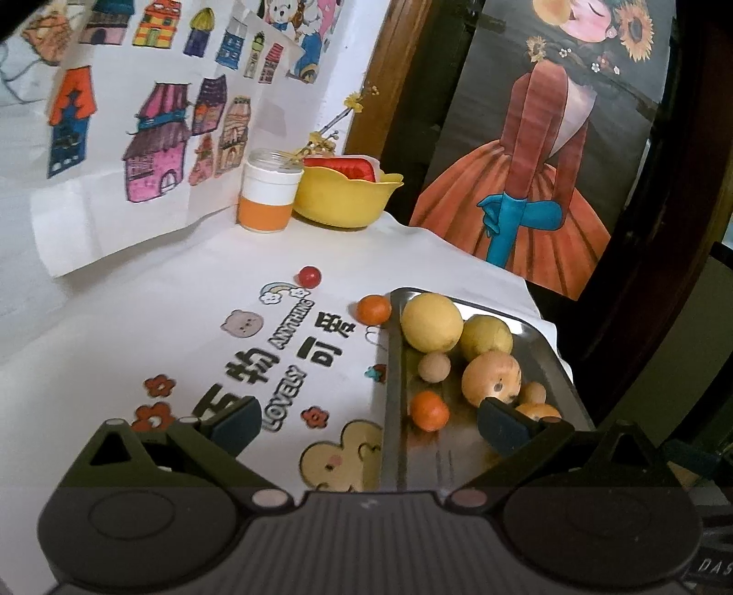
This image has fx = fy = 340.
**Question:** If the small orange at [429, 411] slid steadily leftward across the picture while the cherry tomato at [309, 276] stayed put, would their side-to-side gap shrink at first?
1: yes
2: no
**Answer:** 1

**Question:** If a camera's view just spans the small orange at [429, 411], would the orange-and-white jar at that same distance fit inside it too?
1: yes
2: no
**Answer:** 2

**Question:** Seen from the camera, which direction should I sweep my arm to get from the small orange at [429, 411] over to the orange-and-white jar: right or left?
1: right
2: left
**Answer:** 2

